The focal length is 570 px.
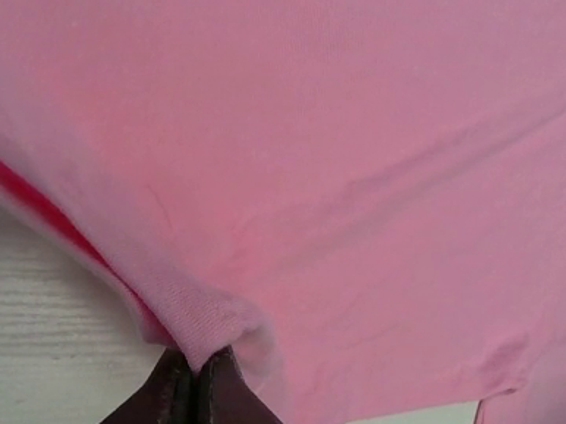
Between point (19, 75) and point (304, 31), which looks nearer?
point (19, 75)

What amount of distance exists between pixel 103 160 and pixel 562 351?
40.5cm

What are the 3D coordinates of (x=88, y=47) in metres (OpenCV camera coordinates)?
(-0.074, -0.062, 0.215)

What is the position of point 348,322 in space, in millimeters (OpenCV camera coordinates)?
(36, 61, 319)

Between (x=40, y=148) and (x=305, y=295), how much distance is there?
0.501ft

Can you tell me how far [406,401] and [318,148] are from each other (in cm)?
17.7

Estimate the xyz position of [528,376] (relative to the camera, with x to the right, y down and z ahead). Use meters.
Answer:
(0.186, 0.125, 0.442)

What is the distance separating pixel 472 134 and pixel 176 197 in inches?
7.92

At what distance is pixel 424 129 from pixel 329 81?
7.5cm

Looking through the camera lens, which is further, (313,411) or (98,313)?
(313,411)

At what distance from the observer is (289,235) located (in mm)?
285

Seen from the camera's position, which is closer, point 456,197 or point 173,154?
point 173,154

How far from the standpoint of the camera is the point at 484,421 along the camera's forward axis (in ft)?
1.370

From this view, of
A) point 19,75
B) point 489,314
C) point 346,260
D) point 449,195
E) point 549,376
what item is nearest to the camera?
point 19,75

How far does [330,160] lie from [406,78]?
6.7 cm

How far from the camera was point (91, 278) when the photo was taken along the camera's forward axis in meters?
0.227

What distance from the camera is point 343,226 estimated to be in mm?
306

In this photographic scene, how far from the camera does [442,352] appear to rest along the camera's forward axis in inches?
14.74

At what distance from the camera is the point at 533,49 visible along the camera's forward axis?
0.383 meters

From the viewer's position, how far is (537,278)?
42.9 centimetres

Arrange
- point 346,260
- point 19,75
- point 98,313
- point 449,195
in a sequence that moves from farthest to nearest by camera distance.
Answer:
1. point 449,195
2. point 346,260
3. point 98,313
4. point 19,75

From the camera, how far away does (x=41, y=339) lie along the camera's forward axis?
0.218 m

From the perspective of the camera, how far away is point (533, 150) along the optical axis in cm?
40.0
